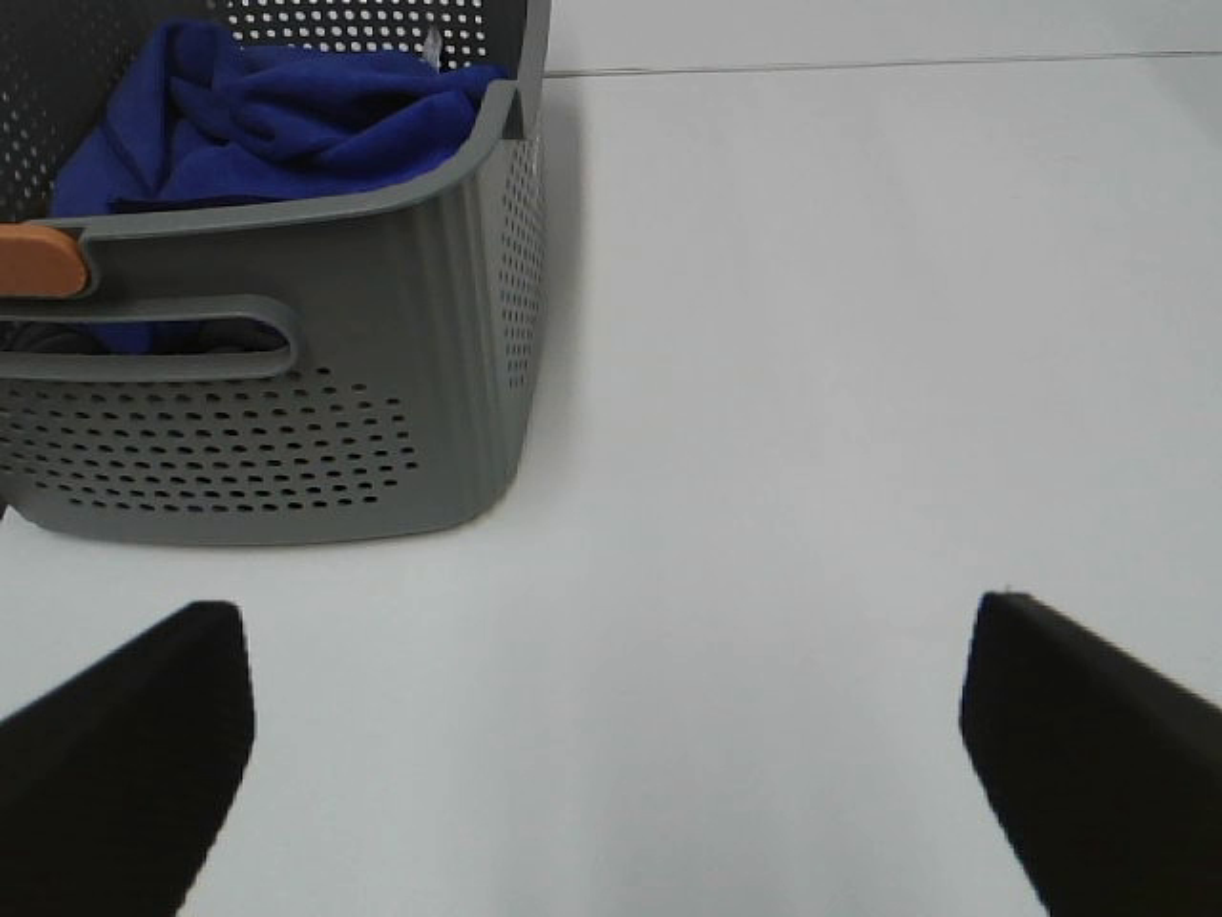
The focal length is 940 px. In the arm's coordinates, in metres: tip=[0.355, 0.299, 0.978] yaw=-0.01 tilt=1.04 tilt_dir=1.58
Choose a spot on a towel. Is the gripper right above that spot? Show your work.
Towel: at (270, 115)
Spot straight below the gripper: below the image
Error right in the image ≈ -0.175 m
Error up in the image ≈ 0.376 m
Image right, in the arm's axes = (cos(yaw), sin(yaw)) = (cos(-0.01), sin(-0.01)) = (1.000, -0.010)
Image up, in the arm's axes = (-sin(yaw), cos(yaw)) = (0.010, 1.000)
Move = error right · image right + error up · image up = -0.175 · (1.000, -0.010) + 0.376 · (0.010, 1.000) = (-0.171, 0.378) m
Target = tip + move = (0.355, 0.299) + (-0.171, 0.378) = (0.184, 0.677) m
Length of the move = √((-0.171)² + 0.378²) = 0.415 m
Lined up (within 0.02 m)? 0.415 ≥ 0.02, so no
